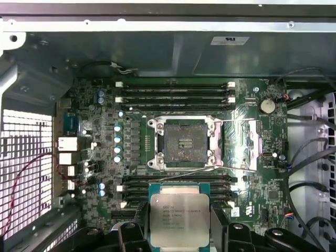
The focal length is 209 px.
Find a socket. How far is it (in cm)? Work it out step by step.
Position in the image: (184, 142)
Edge pixels: (155, 143), (218, 143)
Size in pixels = 218 − 155 = 63 px
Actual size ≈ 8.5 cm
Distance = focal length × actual size ÷ size in pixels = 209 × 8.5 ÷ 63 = 28.2 cm
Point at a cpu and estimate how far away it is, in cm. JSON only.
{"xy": [179, 216], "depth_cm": 14.9}
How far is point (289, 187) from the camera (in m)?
0.30
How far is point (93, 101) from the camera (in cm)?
28.7
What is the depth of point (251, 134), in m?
0.24
